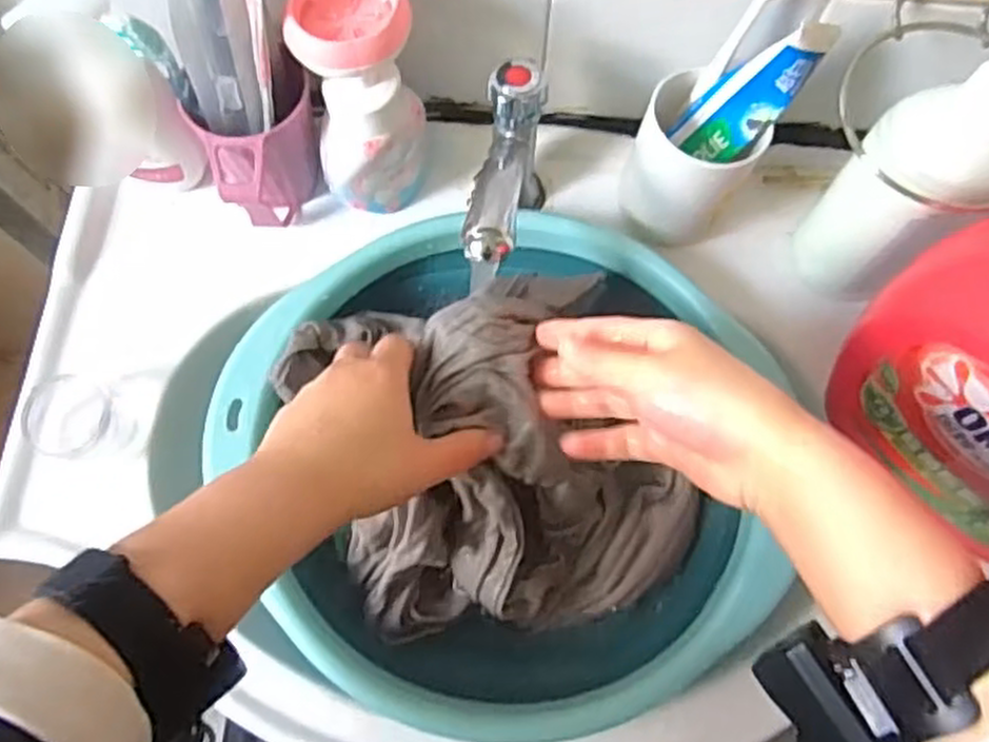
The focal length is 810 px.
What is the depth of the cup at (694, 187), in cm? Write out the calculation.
Edges: (769, 129), (683, 244)
Physical size ≈ 8.9 cm
Apparent size = √((769 - 683)² + (244 - 129)²) = 144 px
Depth = focal length · physical size / apparent size = 810 · 8.9 / 144 = 50.1 cm
